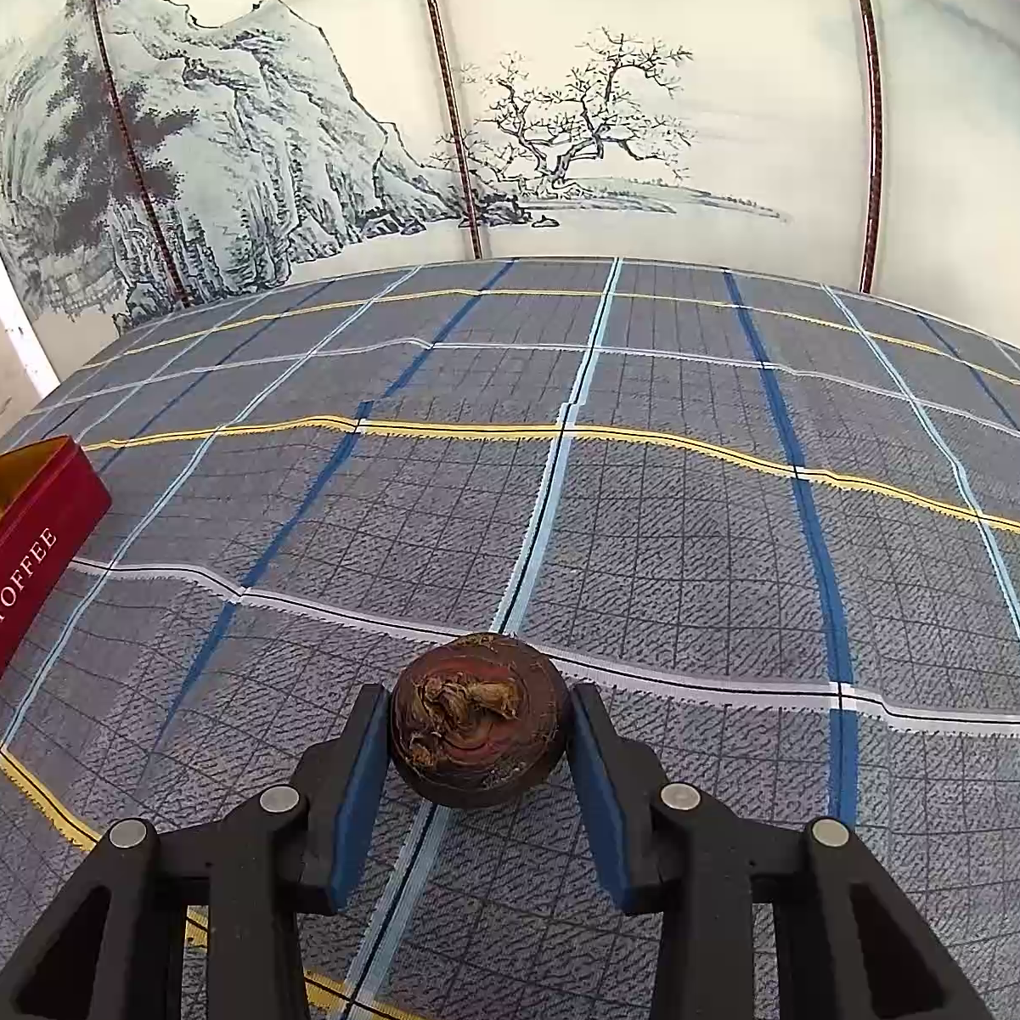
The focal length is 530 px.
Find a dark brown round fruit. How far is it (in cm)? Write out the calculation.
Pixel: (478, 710)
Opposite edges: (391, 715), (565, 725)
Span in pixels = √((565 - 391)² + (725 - 715)²) = 174 px
True span ≈ 3.8 cm
Depth = focal length × true span / span in pixels = 530 × 3.8 / 174 = 11.6 cm
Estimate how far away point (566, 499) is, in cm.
19.8
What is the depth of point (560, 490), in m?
0.202
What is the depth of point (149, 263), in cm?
63.2
